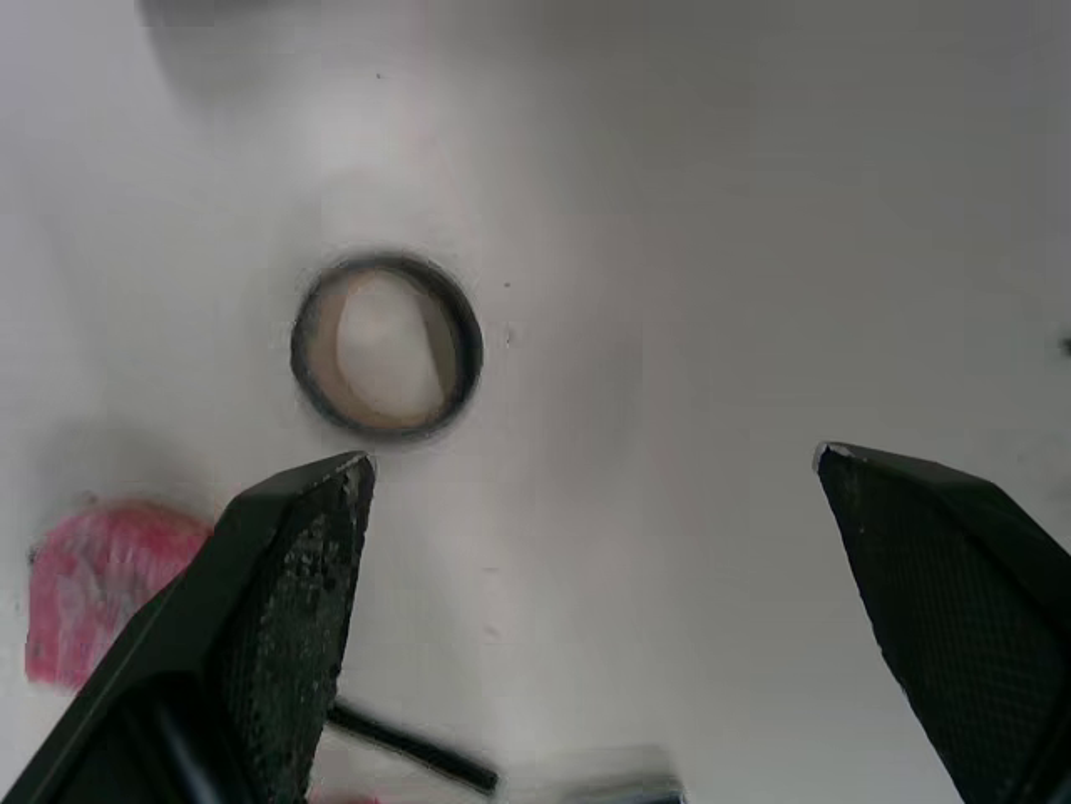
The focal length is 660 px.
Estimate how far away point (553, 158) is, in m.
0.134
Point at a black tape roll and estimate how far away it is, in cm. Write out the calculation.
Location: (313, 339)
Edge pixels: (292, 346), (482, 346)
Span in the image = 482 − 292 = 190 px
Actual span ≈ 4.5 cm
Depth = focal length × actual span / span in the image = 660 × 4.5 / 190 = 15.6 cm
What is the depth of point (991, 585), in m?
0.067
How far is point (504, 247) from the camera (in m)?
0.141
